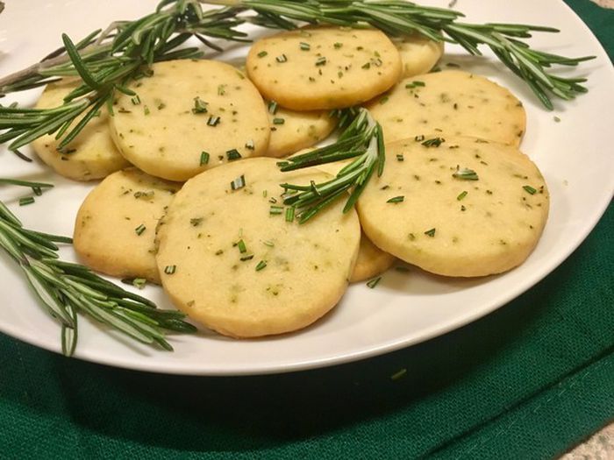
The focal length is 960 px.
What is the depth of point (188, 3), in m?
0.362
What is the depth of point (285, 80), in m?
0.340
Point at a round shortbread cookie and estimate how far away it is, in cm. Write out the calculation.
Pixel: (253, 252)
Edge pixels: (158, 235), (351, 270)
Apparent size = √((351 - 158)² + (270 - 235)²) = 196 px
Actual size ≈ 5.9 cm
Distance = focal length × actual size / apparent size = 960 × 5.9 / 196 = 28.9 cm
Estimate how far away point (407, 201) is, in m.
0.298
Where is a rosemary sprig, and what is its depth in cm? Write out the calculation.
Pixel: (348, 176)
Edge pixels: (296, 215), (378, 123)
Apparent size = √((378 - 296)² + (215 - 123)²) = 123 px
Actual size ≈ 3.8 cm
Distance = focal length × actual size / apparent size = 960 × 3.8 / 123 = 29.7 cm
